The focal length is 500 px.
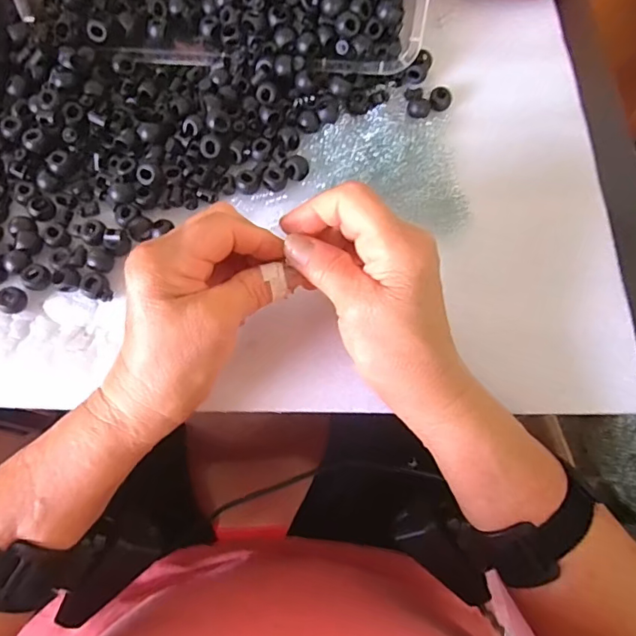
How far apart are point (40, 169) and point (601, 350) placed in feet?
1.305

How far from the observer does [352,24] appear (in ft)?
1.183

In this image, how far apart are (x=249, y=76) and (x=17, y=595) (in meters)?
0.355

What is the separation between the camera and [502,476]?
0.854ft

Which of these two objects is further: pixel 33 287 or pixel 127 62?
pixel 127 62

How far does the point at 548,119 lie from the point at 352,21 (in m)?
0.165

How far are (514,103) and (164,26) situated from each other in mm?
277

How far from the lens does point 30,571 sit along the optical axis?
0.823 feet

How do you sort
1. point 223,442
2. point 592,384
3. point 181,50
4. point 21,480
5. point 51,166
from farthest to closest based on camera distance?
point 223,442 → point 181,50 → point 51,166 → point 592,384 → point 21,480

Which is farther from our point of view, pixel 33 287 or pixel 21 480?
pixel 33 287

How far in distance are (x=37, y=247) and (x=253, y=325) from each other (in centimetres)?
15.8

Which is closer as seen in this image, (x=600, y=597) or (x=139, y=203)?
(x=600, y=597)

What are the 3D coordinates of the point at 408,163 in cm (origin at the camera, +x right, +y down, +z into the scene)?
(6.5, -11.2, 36.1)

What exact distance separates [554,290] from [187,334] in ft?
0.786

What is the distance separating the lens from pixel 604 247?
1.094ft

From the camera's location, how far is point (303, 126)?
0.374 meters

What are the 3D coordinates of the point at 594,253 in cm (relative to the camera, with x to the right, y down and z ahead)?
(18.4, -4.3, 33.2)

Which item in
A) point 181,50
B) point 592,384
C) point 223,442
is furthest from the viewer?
point 223,442

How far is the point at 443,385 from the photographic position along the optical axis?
0.829 feet

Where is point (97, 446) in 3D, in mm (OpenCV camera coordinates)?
(-111, 65, 251)

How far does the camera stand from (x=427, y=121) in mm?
380

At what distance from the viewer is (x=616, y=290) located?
0.321 meters

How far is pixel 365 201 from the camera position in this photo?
0.826 feet
